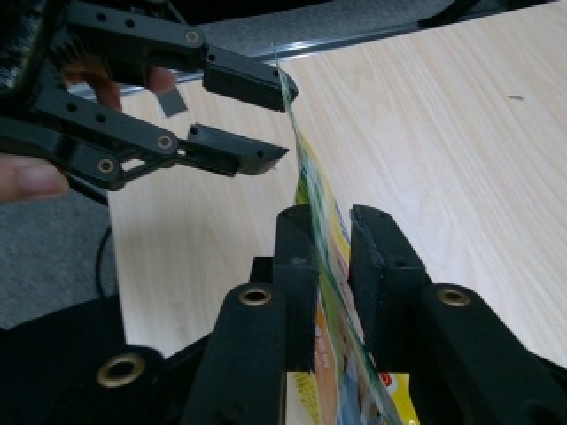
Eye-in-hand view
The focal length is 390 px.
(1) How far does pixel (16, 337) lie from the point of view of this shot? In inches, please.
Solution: 14.2in.
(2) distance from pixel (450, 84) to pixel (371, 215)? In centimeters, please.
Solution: 32.5cm.
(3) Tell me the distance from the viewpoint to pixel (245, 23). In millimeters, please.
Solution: 1217mm.
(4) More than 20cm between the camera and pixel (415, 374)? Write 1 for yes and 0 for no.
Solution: 0
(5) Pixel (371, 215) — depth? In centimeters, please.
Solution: 10.2cm.
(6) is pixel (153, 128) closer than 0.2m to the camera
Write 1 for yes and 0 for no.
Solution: 1
